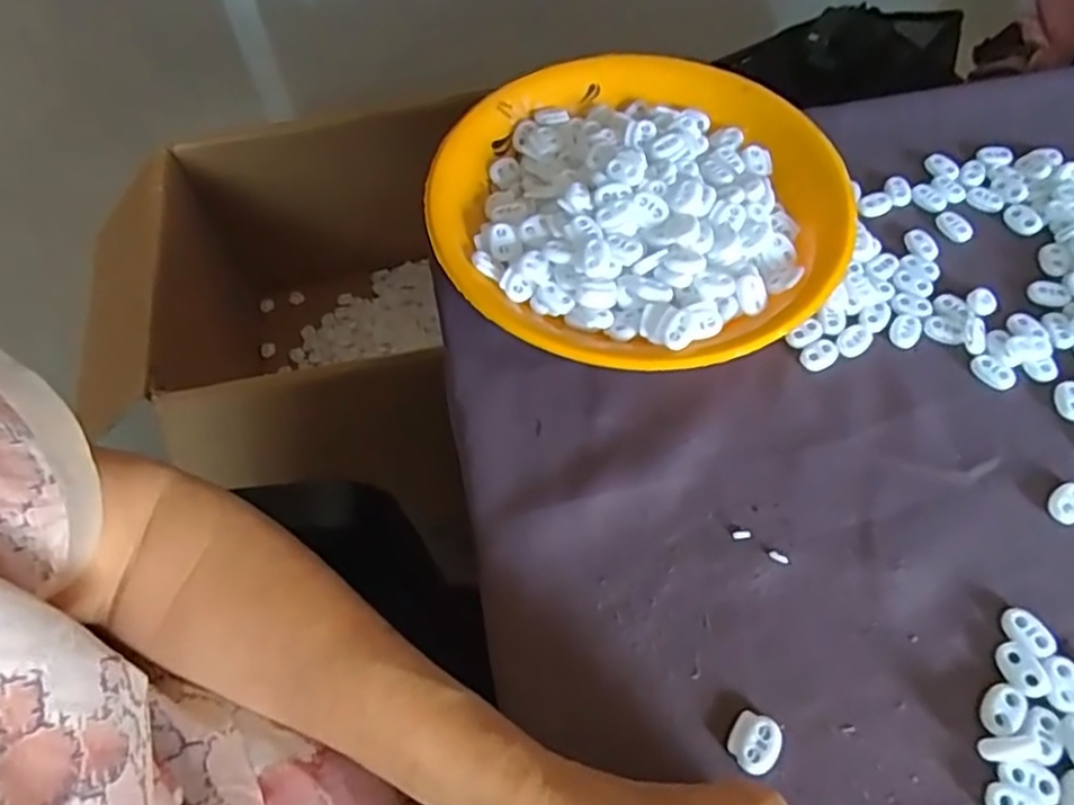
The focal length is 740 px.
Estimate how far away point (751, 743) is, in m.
0.308
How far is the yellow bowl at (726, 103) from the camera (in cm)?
44.7
